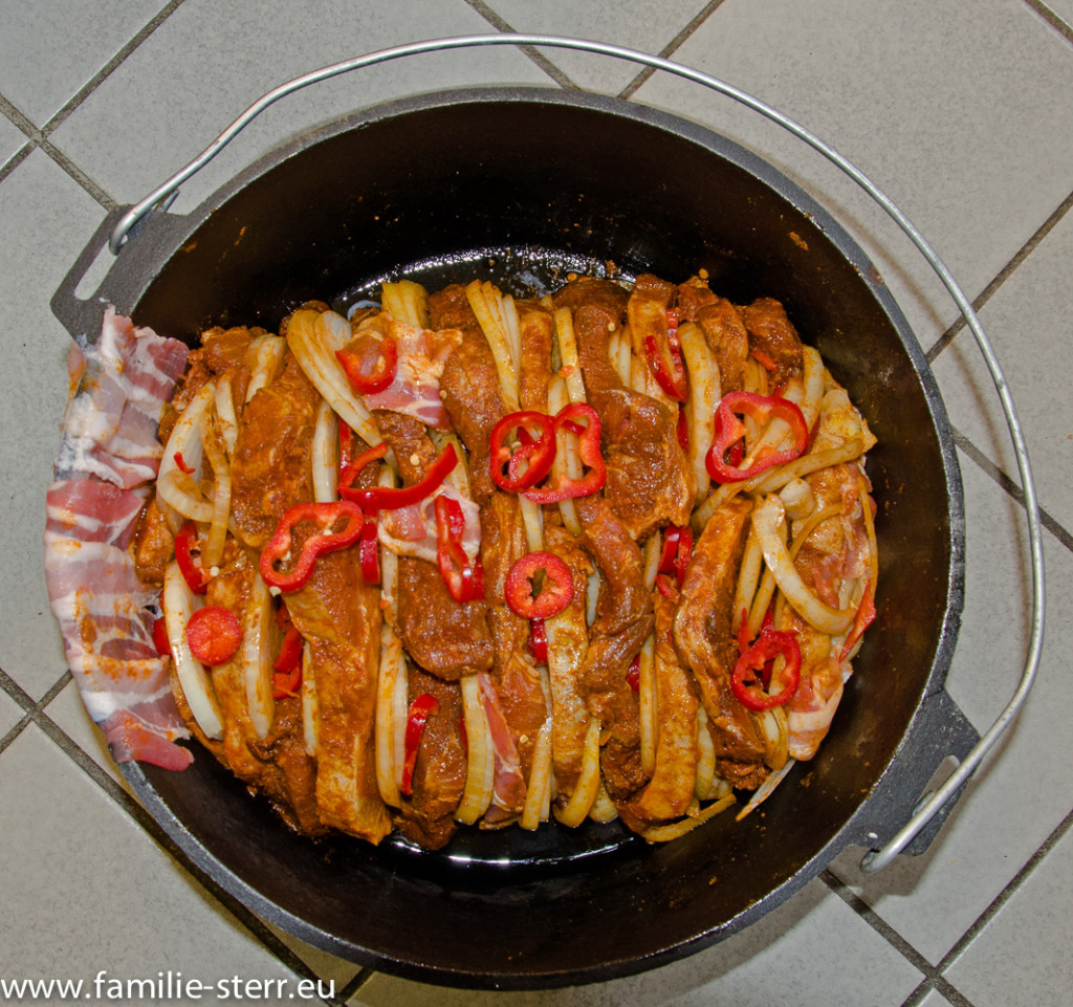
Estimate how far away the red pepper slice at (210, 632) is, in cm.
57.2
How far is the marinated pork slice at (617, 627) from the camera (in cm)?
56.7
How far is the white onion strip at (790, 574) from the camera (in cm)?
57.3
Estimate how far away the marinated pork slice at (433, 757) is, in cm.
58.0
